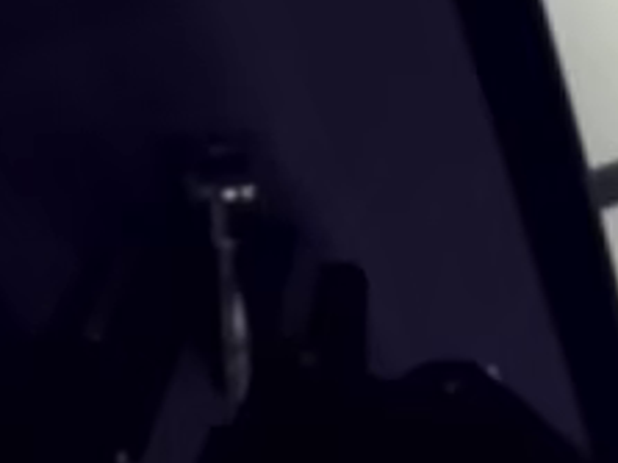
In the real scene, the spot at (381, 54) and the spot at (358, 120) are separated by 1.2 cm, point to point.
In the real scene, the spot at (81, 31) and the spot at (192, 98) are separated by 2.2 cm, point to point.
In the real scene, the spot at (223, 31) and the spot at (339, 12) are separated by 1.9 cm, point to point.
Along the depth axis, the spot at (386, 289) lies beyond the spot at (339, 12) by 2.7 cm.
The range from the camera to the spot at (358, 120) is 17.5 cm.
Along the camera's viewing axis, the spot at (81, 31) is 16.9 cm out.
